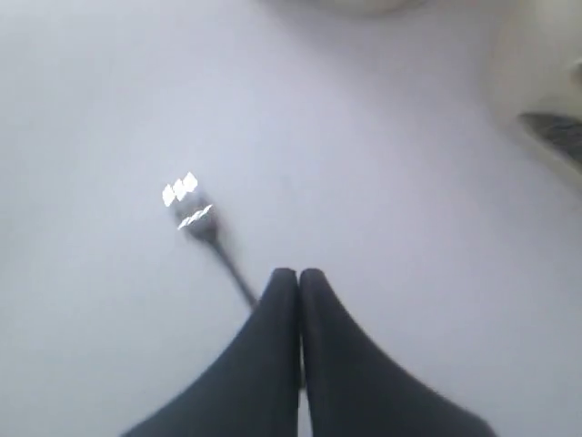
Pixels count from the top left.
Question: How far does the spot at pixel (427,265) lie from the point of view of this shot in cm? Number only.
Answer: 29.0

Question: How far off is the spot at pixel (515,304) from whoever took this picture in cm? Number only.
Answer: 28.2

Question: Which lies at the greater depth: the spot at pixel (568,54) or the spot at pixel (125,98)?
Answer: spot at pixel (125,98)

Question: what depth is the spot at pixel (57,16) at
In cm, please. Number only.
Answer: 35.6

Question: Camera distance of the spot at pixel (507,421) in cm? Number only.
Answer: 26.6

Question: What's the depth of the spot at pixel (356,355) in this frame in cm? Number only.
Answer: 8.4

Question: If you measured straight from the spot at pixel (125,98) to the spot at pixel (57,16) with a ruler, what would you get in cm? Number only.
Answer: 9.4

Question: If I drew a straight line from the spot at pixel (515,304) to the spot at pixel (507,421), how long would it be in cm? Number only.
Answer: 6.8

